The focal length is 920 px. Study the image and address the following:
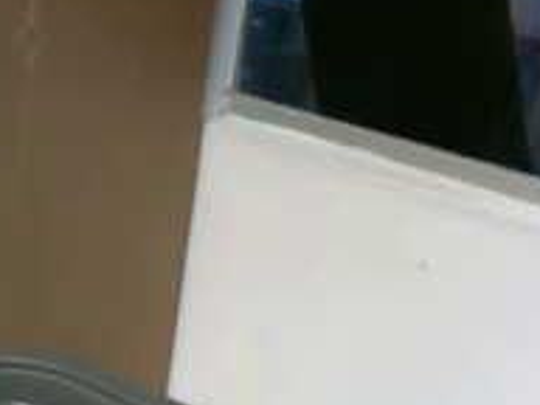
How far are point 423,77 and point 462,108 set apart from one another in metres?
0.044

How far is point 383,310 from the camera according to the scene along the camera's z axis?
31.94 inches

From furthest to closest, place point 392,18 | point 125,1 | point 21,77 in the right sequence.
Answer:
point 392,18 → point 125,1 → point 21,77

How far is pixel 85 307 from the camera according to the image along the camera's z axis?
0.796 meters

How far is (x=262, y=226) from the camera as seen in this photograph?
870 millimetres

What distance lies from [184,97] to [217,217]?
128mm

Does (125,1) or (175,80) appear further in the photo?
(175,80)

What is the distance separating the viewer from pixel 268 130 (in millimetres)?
857

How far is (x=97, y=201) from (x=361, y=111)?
0.245 m

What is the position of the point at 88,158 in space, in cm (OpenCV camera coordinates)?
(-14.3, -3.3, 74.7)

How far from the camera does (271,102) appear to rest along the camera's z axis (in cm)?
87.1

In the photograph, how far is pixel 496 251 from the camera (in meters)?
0.753

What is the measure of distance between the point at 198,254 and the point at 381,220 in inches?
7.97

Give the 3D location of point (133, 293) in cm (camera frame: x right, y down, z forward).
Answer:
(-12.4, 8.5, 84.5)

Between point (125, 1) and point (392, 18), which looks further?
point (392, 18)

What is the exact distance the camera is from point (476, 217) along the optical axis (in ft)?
2.492

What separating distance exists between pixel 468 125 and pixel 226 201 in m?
0.246

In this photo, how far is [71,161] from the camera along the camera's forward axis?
0.732m

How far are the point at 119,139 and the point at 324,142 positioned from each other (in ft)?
0.598

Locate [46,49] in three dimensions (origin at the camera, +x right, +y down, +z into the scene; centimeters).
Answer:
(-15.9, -10.8, 68.0)

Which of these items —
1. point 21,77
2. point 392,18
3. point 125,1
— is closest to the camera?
point 21,77

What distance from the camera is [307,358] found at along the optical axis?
2.812 ft
